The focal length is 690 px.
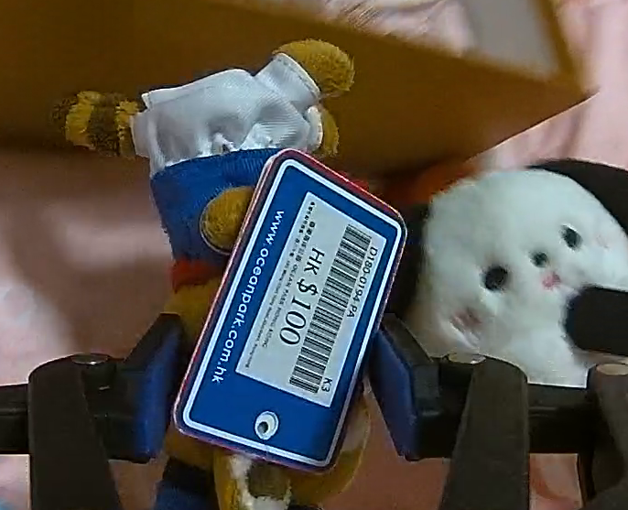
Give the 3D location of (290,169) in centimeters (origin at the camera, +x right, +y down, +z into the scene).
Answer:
(-0.4, -1.6, 12.8)

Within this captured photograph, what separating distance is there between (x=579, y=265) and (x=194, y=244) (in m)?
0.11

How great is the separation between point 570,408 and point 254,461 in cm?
6.3

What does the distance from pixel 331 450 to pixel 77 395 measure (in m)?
0.05

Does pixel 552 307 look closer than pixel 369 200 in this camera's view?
No

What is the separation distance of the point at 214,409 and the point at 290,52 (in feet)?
0.30

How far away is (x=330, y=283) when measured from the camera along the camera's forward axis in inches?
5.15

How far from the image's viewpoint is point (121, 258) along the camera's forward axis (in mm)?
253

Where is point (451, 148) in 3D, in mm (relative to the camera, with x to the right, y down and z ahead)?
(68, -51, 327)

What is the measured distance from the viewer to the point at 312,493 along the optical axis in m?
0.14

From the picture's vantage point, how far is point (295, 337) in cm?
12.6

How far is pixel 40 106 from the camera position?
218mm

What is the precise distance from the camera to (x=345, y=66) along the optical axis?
0.17m

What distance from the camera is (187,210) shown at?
0.15m

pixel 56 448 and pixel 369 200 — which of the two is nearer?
pixel 56 448

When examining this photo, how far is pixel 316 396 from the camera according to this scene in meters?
0.13

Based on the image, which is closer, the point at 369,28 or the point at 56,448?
the point at 56,448
